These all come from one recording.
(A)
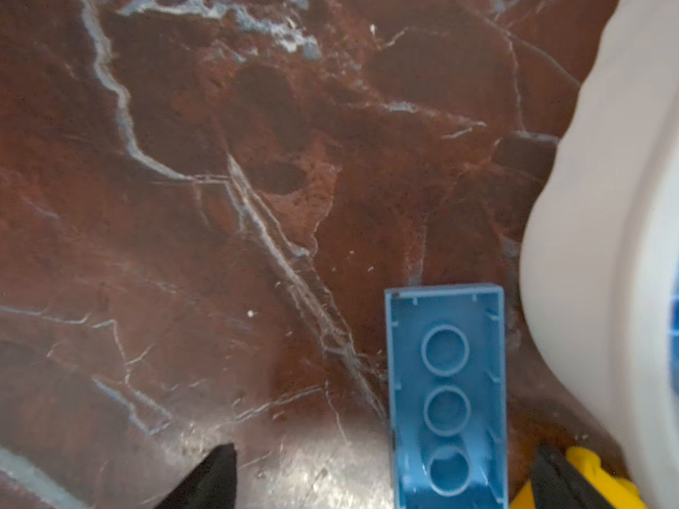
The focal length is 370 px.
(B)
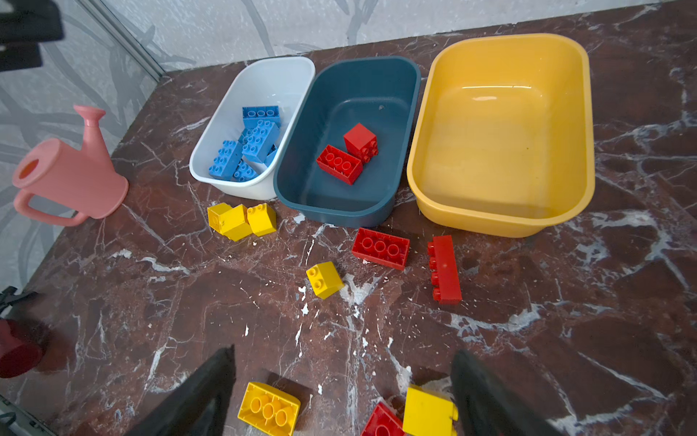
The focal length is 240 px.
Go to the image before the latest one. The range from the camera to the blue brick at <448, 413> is 10.0 cm.
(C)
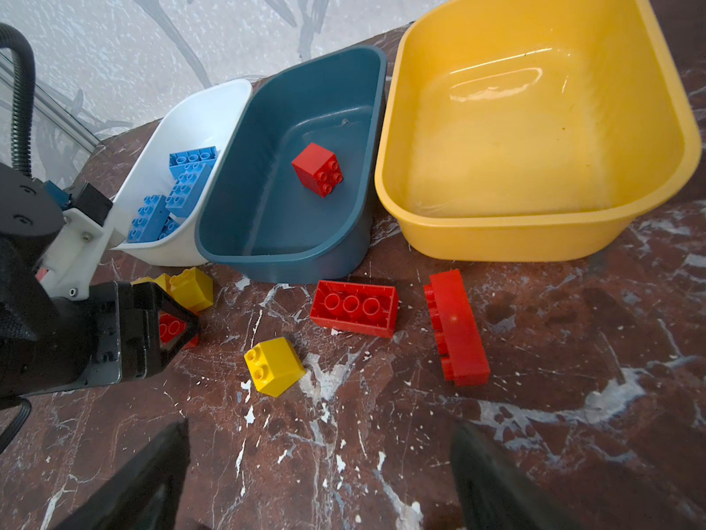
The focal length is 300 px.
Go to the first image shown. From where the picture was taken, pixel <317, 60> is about 10.7 cm away.
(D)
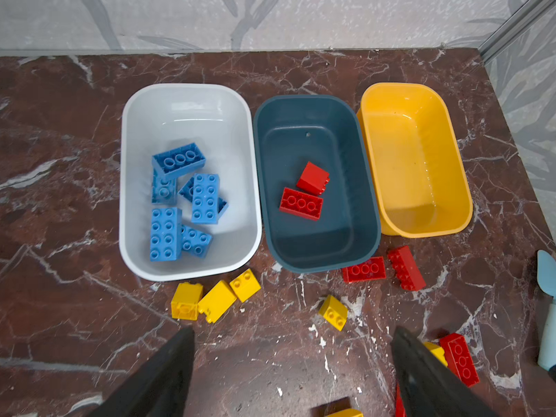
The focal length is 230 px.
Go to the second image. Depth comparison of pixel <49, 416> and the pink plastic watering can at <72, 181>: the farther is the pink plastic watering can at <72, 181>.
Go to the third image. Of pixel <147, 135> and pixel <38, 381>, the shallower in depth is pixel <38, 381>.
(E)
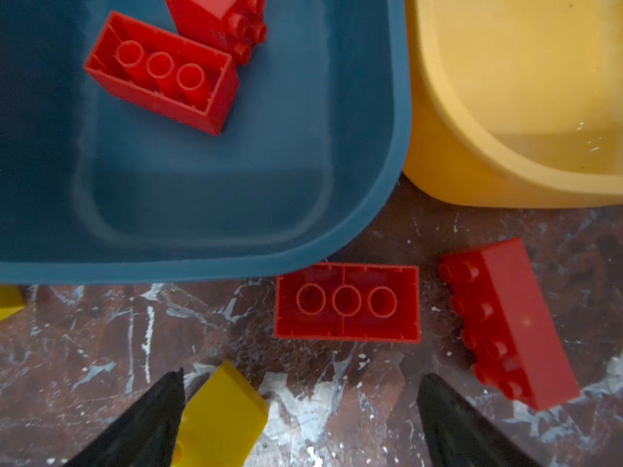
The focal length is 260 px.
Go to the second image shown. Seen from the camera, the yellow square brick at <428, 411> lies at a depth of 21.3 cm.
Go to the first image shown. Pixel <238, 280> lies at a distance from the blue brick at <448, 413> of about 6.9 cm.
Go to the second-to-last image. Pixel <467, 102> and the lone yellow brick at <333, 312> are 51.7 cm apart.
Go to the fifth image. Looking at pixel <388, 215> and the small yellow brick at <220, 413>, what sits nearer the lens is the small yellow brick at <220, 413>.
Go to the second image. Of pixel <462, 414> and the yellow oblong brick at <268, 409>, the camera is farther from the yellow oblong brick at <268, 409>.
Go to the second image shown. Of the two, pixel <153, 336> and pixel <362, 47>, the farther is pixel <362, 47>.
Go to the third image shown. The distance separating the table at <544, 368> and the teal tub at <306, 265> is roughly 16.7 cm.
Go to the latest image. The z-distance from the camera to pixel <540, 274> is 15.1 cm.
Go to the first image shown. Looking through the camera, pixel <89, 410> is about 11.8 cm away.
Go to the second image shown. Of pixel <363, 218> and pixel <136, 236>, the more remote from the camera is pixel <136, 236>.
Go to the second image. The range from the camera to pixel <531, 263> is 26.4 cm.
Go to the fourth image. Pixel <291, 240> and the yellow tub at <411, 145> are 29.6 cm apart.
